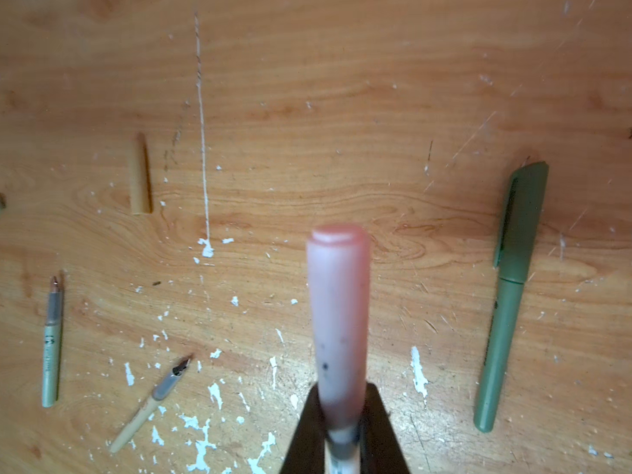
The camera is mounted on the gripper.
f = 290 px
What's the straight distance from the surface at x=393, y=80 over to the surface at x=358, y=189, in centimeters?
I'd say 6.5 cm.

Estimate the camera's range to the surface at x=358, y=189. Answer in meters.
0.184 m.

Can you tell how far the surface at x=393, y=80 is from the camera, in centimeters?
The surface at x=393, y=80 sits about 17.3 cm away.

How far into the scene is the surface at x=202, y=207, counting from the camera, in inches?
The surface at x=202, y=207 sits about 9.4 in away.

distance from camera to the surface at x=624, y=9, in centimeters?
I'd say 12.6 cm.

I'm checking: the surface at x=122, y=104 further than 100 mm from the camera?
yep

